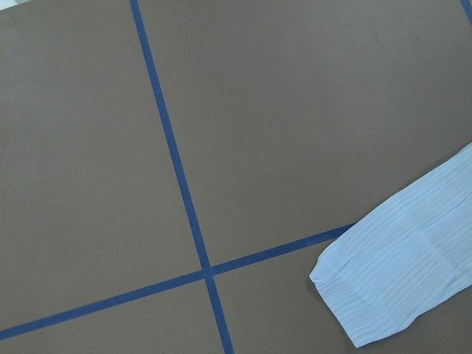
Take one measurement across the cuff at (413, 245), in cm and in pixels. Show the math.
True span ~ 12.3 cm
Edge pixels: (384, 202), (449, 298)
Span in pixels = sqrt((449 - 384)**2 + (298 - 202)**2) = 116 px
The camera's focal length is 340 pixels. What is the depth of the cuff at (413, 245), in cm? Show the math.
Depth = focal length * true span / span in pixels = 340 * 12.3 / 116 = 36.1 cm
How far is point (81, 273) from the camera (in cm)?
39.2
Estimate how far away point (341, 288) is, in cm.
37.6
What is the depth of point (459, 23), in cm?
42.5
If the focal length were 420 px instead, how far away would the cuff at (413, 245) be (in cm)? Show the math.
Depth = focal length * true span / span in pixels = 420 * 12.3 / 116 = 44.5 cm
